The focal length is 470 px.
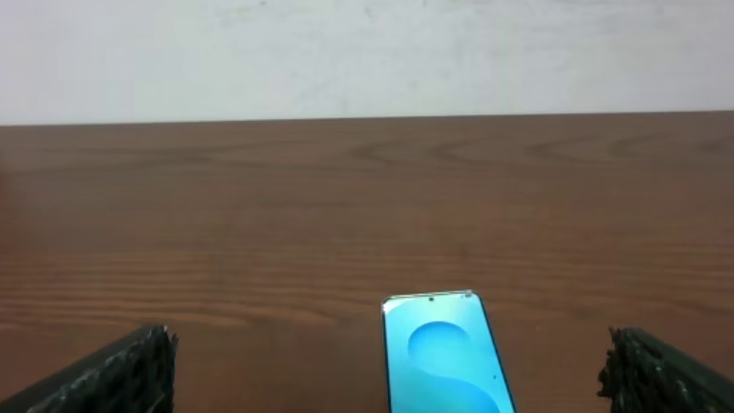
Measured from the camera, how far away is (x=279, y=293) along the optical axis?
0.35 metres

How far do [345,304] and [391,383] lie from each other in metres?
0.08

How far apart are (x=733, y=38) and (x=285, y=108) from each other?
56.6 cm

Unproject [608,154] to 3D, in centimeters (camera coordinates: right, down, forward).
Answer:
(26.7, -5.7, 50.6)

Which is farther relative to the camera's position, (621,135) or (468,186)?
(621,135)

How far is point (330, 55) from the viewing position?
0.57 metres

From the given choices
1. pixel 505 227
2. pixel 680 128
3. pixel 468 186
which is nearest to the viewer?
pixel 505 227

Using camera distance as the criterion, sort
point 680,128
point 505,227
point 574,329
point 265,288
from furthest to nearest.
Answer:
point 680,128 → point 505,227 → point 265,288 → point 574,329

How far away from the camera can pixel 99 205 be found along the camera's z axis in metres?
0.46

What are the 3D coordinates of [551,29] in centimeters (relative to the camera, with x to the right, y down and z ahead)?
(22.2, -21.3, 54.9)

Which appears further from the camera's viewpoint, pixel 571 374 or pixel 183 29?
pixel 183 29

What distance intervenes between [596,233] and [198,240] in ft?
1.11

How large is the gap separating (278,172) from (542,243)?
27.2 centimetres

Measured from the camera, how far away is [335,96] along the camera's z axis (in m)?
0.60

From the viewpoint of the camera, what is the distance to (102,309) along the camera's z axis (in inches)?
13.62

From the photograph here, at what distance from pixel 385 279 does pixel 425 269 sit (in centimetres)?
3.2

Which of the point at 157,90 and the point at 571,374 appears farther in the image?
the point at 157,90

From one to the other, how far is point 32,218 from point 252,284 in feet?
0.79

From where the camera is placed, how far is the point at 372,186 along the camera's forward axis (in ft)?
1.54

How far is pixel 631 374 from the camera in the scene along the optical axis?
95 millimetres

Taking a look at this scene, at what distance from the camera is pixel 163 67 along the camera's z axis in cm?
58.2

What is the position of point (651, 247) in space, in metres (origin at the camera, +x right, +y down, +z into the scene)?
(0.231, 0.034, 0.372)

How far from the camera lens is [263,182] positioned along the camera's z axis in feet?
1.59
